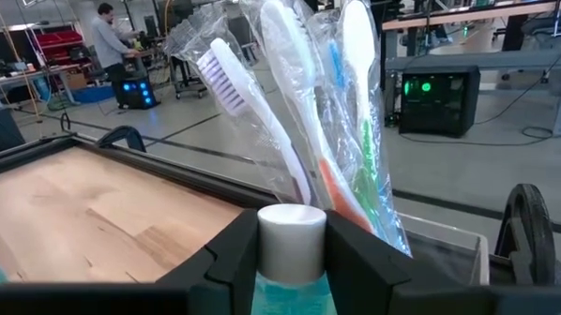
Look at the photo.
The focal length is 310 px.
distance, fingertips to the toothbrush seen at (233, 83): 6 cm.
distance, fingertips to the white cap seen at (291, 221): 2 cm.
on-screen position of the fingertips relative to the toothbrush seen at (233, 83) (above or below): Below.
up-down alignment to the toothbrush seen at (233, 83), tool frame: Up: 4 cm.
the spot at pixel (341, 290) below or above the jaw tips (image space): Below.
